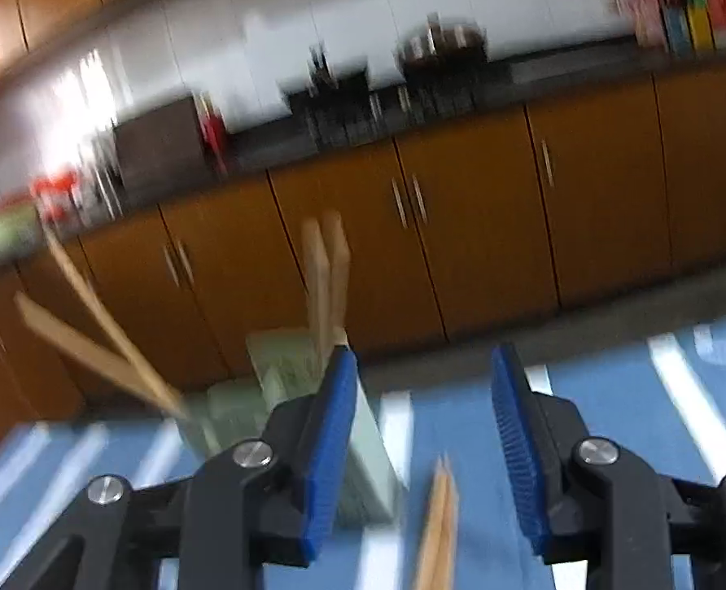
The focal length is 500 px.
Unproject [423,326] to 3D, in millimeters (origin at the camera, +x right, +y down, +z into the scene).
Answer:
(191, 101, 1579)

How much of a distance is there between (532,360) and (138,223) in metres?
1.29

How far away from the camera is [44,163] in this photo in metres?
2.02

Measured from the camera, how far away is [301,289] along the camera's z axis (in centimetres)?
154.2

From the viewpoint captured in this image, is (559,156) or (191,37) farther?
(191,37)

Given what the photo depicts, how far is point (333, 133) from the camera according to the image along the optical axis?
55.40 inches

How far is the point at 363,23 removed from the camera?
1.67 metres

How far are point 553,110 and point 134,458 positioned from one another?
4.195 feet

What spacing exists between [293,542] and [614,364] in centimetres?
43.0

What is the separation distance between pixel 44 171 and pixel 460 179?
1988mm

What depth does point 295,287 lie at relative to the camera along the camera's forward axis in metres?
1.54

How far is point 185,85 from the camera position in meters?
1.82

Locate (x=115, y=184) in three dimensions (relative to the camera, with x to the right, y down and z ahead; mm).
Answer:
(-1094, -448, 1962)

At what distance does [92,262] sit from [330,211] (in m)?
0.88

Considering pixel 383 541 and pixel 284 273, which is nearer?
pixel 383 541

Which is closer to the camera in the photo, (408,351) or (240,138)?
(408,351)

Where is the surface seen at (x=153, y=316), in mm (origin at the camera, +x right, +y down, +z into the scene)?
(-732, 90, 1638)

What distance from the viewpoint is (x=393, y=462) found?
411 millimetres

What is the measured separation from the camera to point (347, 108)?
1535 mm

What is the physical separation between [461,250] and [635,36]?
1.19m

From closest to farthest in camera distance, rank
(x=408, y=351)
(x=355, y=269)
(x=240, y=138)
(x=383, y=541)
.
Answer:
1. (x=383, y=541)
2. (x=355, y=269)
3. (x=408, y=351)
4. (x=240, y=138)

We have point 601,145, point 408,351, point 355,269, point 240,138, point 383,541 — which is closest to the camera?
point 383,541

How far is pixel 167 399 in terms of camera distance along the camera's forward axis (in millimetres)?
308
